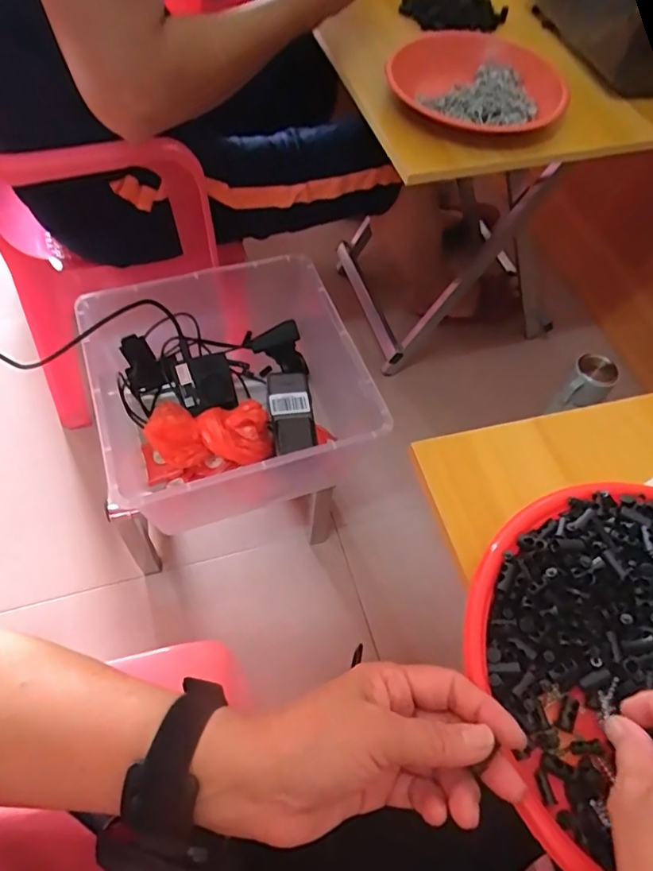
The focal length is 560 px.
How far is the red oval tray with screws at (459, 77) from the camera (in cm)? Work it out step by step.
Edge pixels: (390, 57), (564, 110)
True size ≈ 20.2 cm
Size in the image = √((564 - 390)² + (110 - 57)²) = 182 px
Depth = focal length · true size / size in the image = 560 · 20.2 / 182 = 62.2 cm
